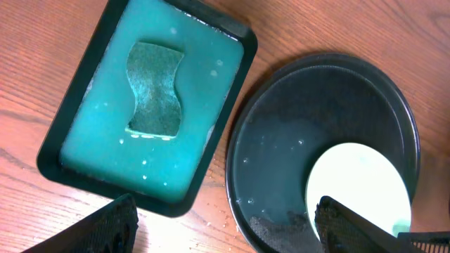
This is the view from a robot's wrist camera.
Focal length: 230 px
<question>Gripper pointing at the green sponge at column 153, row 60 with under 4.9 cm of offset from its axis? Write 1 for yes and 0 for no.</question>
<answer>0</answer>
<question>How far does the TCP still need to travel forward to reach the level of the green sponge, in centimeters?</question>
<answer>Around 22.3 cm forward.</answer>
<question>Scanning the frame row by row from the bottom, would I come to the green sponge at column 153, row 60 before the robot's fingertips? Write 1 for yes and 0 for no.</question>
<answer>0.</answer>
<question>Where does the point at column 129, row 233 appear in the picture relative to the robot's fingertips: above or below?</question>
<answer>In the picture, the point at column 129, row 233 is below the robot's fingertips.</answer>
